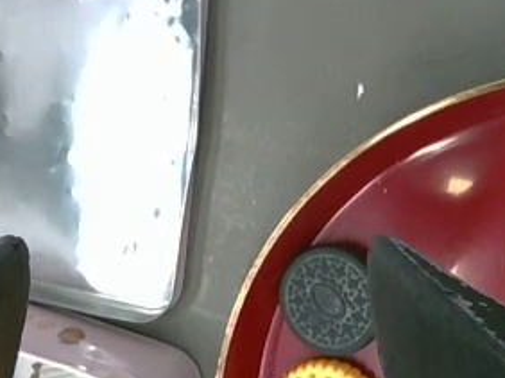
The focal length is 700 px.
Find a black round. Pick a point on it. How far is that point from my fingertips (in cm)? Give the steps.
Where the fingertips would meet: at (197, 251), depth ≈ 14.9 cm
Black round: at (325, 298), depth ≈ 28.9 cm
Ahead = object depth − fingertip depth = 28.9 − 14.9 = 14.0 cm
Right of the fingertips ≈ 4.9 cm
Down from the fingertips ≈ 3.8 cm
Total distance = √(ahead² + right² + down²) = √(14.0² + 4.9² + 3.8²) = 15.3 cm
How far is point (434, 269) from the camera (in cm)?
12.2
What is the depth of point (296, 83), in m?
0.31
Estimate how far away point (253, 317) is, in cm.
30.3
